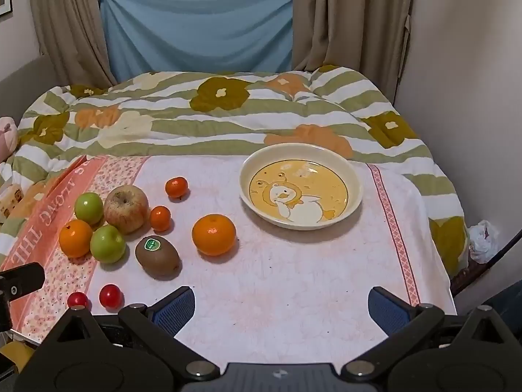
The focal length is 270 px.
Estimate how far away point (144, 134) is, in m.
0.863
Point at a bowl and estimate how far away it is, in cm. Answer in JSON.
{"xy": [300, 187], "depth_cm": 45.1}
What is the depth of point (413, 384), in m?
0.046
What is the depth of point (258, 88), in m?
0.980
